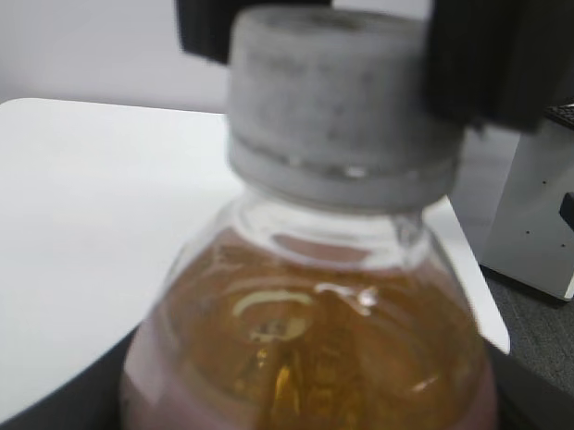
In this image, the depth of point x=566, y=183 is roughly 43.5 in.
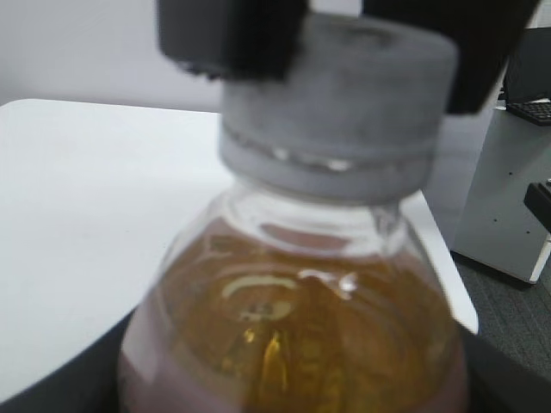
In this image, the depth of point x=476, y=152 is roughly 24.6 in.
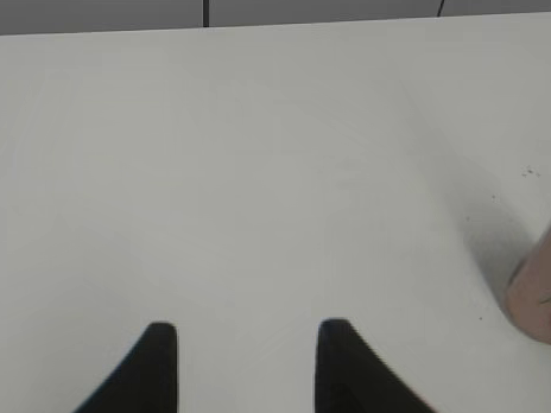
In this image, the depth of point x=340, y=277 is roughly 18.3 in.
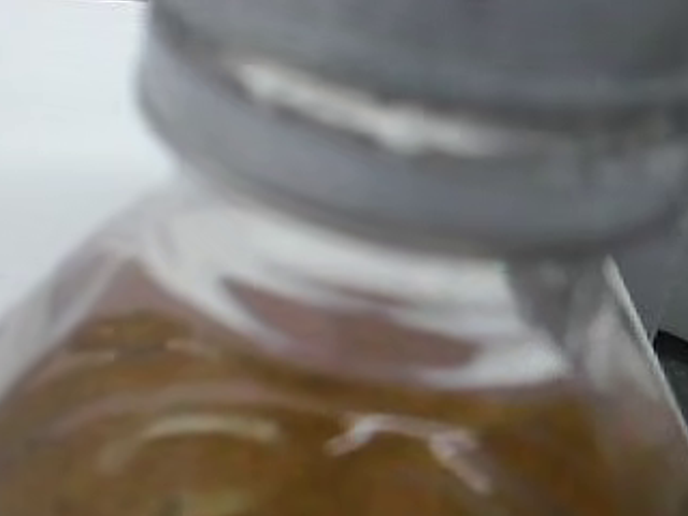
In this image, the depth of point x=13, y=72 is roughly 21.0 in.
